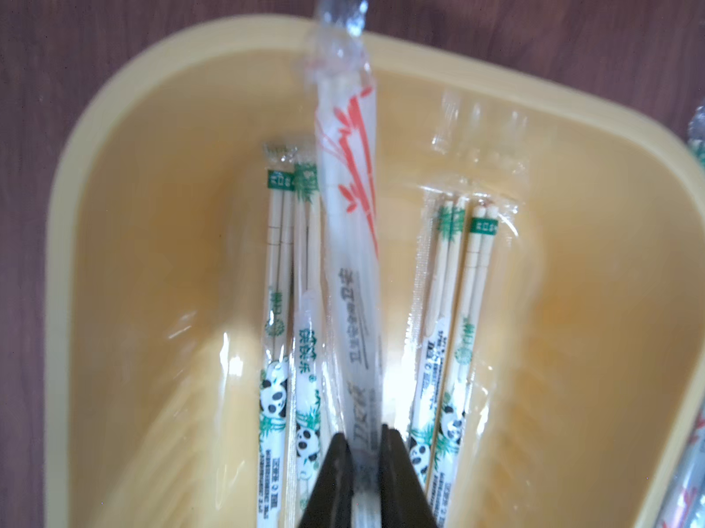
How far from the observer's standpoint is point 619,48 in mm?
117

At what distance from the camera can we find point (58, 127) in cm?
12.1

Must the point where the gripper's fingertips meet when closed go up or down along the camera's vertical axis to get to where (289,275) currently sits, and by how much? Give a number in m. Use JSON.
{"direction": "up", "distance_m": 0.047}

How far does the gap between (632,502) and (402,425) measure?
0.09 metres

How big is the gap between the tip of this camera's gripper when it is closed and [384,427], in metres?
0.007

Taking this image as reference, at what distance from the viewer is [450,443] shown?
0.14m

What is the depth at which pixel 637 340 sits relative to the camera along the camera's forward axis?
86 mm

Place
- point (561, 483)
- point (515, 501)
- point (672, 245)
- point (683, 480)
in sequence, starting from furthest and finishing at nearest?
1. point (683, 480)
2. point (515, 501)
3. point (561, 483)
4. point (672, 245)

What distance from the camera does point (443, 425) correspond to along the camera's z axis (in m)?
0.14

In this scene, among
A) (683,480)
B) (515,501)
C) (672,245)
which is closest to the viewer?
(672,245)

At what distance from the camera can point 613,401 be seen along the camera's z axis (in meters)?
0.09

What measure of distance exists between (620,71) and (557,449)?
0.486 ft

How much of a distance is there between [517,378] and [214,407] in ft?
0.47

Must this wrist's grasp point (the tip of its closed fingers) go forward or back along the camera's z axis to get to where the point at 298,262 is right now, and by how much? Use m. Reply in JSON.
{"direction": "forward", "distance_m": 0.033}

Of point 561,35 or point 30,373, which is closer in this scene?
point 561,35

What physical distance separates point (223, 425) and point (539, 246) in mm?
165

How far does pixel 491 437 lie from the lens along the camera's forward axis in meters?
0.14

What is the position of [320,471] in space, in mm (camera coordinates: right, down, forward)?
(-7, 48, 73)

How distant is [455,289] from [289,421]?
0.320 ft

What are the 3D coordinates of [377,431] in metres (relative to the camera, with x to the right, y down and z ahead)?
(0.008, 0.049, 0.091)

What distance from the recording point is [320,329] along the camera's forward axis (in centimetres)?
13.3

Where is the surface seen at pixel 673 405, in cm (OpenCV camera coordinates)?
(9.0, 3.7, 7.7)

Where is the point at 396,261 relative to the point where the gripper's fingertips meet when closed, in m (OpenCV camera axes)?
(0.014, -0.052, 0.036)

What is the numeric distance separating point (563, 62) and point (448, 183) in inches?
2.56

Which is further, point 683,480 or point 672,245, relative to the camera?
point 683,480

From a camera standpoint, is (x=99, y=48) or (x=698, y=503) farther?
(x=698, y=503)

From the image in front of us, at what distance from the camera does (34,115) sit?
0.394 feet
